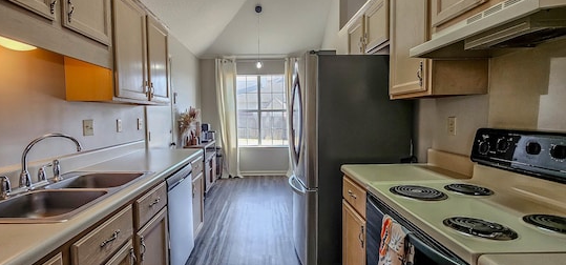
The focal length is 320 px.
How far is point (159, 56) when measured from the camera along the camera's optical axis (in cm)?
272

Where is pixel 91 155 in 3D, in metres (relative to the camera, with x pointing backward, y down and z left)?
(-2.17, 0.16, 1.33)

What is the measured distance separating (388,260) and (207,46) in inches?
208

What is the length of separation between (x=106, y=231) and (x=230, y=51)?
523 centimetres

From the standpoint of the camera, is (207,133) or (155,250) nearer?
(155,250)

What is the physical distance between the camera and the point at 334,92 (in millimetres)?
2313

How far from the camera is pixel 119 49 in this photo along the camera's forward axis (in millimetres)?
1918

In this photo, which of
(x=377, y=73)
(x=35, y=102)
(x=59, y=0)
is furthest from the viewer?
(x=377, y=73)

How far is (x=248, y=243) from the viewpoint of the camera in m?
3.08

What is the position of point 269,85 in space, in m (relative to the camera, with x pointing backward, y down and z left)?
(-6.45, -0.93, 0.29)

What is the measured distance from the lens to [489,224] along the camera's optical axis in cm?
106

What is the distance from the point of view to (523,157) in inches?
54.9

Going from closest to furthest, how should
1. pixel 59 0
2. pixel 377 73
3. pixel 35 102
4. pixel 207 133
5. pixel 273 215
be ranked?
1. pixel 59 0
2. pixel 35 102
3. pixel 377 73
4. pixel 273 215
5. pixel 207 133

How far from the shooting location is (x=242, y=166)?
6.45 m

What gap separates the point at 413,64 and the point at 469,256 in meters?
1.21

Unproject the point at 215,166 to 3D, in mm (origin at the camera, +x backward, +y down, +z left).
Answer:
(-5602, 602, 1191)

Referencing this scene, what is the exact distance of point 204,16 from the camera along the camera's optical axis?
4.27 meters

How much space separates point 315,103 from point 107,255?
1585 millimetres

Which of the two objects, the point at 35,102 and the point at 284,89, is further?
the point at 284,89

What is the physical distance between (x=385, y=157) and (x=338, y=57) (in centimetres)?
80

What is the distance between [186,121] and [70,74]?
9.16 ft

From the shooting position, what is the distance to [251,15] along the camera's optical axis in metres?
5.35

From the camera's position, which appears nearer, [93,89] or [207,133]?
[93,89]
